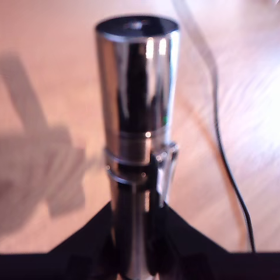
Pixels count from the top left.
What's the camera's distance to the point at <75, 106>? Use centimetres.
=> 21.2 centimetres
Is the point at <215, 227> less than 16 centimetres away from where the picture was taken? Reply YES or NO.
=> NO
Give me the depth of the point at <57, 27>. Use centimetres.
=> 21.5 centimetres
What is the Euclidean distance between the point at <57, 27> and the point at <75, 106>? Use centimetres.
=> 6.7 centimetres
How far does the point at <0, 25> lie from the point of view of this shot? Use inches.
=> 7.6 inches
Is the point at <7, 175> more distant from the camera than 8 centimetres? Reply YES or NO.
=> YES
